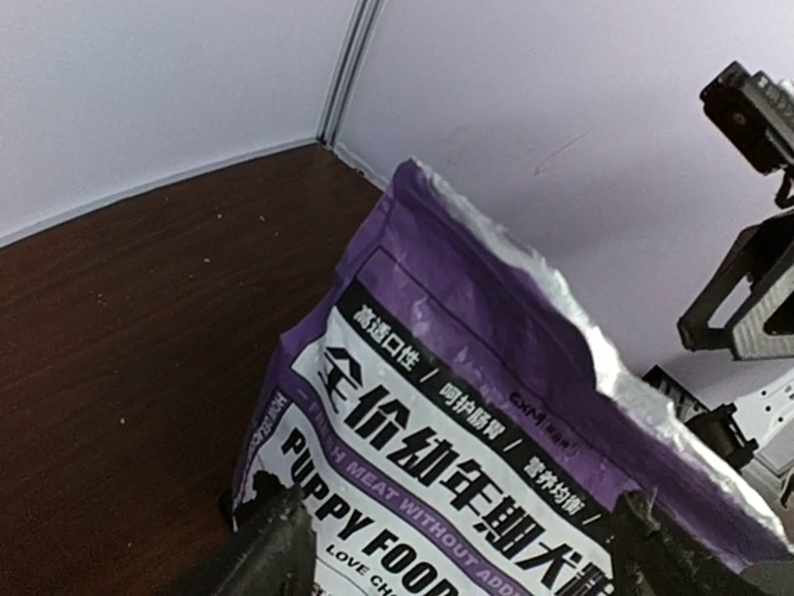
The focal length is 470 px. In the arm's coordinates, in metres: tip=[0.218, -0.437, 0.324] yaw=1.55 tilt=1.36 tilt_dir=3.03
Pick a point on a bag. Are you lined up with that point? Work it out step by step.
Bag: at (454, 443)
Spot straight below the gripper: below the picture
Gap right in the picture ≈ 0.027 m
Gap up in the picture ≈ 0.073 m
Picture right, in the arm's axes = (cos(yaw), sin(yaw)) = (cos(1.55), sin(1.55)) = (0.021, 1.000)
Picture up, in the arm's axes = (-sin(yaw), cos(yaw)) = (-1.000, 0.021)
Move = gap right × picture right + gap up × picture up = 0.027 × (0.021, 1.000) + 0.073 × (-1.000, 0.021) = (-0.072, 0.029) m
Goal = tip + move = (0.218, -0.437) + (-0.072, 0.029) = (0.146, -0.408) m
Distance to move = √((-0.072)² + 0.029²) = 0.078 m
Lined up (within 0.02 m)? 0.078 ≥ 0.02, so no
